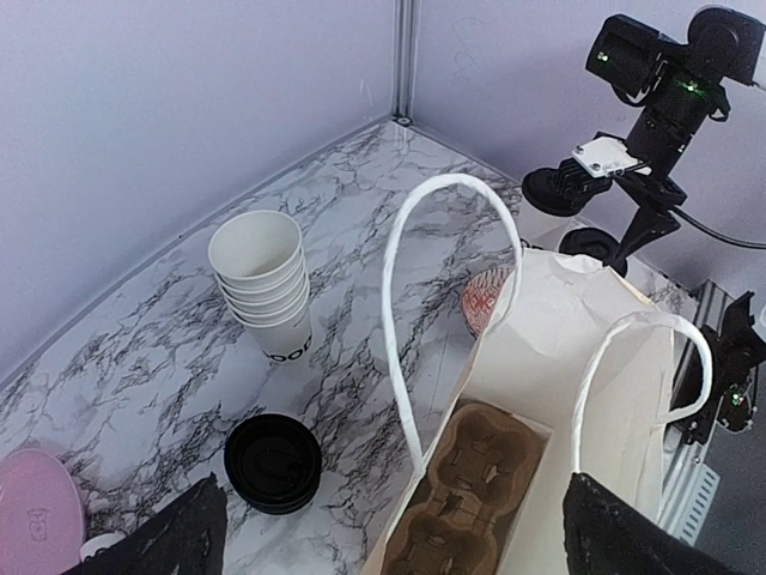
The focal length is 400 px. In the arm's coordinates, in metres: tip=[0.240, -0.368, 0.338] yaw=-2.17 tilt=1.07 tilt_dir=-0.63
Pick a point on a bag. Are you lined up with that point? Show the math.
Bag: pixel (554, 314)
Spot straight below the gripper: (380, 543)
Error right in the image: about 0.116 m
Error up in the image: about 0.132 m
Image right, in the arm's axes = (cos(yaw), sin(yaw)) = (cos(-2.17), sin(-2.17)) = (-0.564, -0.826)
Image up, in the arm's axes = (-sin(yaw), cos(yaw)) = (0.826, -0.564)
Move = error right * image right + error up * image up = 0.116 * (-0.564, -0.826) + 0.132 * (0.826, -0.564) = (0.044, -0.170) m
Goal = tip + move = (0.240, -0.368) + (0.044, -0.170) = (0.284, -0.538) m
Distance to move = sqrt(0.044^2 + (-0.170)^2) = 0.176 m
Lined up (within 0.02 m)? 0.176 >= 0.02, so no
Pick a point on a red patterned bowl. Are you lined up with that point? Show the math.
Red patterned bowl: pixel (482, 290)
Spot straight below the gripper: (380, 543)
Error right in the image: about 0.127 m
Error up in the image: about 0.291 m
Image right, in the arm's axes = (cos(yaw), sin(yaw)) = (cos(-2.17), sin(-2.17)) = (-0.564, -0.826)
Image up, in the arm's axes = (-sin(yaw), cos(yaw)) = (0.826, -0.564)
Move = error right * image right + error up * image up = 0.127 * (-0.564, -0.826) + 0.291 * (0.826, -0.564) = (0.169, -0.269) m
Goal = tip + move = (0.240, -0.368) + (0.169, -0.269) = (0.409, -0.637) m
Distance to move = sqrt(0.169^2 + (-0.269)^2) = 0.318 m
Lined up (within 0.02 m)? 0.318 >= 0.02, so no
